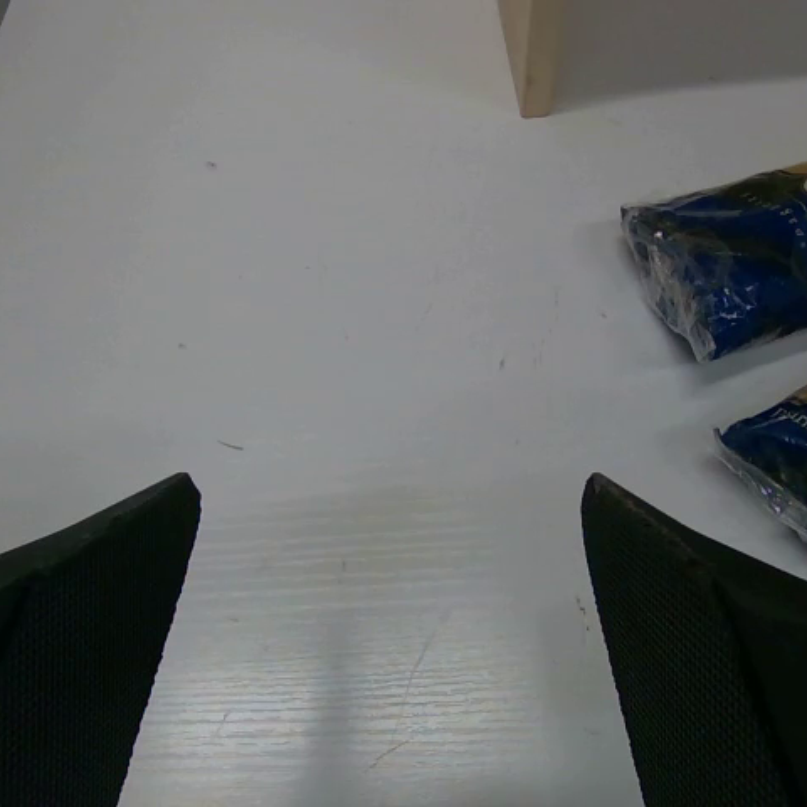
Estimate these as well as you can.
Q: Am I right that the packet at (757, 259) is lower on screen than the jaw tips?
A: No.
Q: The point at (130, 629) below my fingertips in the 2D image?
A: Yes.
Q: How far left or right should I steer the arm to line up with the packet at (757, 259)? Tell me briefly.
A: For the packet at (757, 259): 13.3 cm right.
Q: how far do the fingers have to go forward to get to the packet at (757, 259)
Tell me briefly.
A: 11.7 cm more.
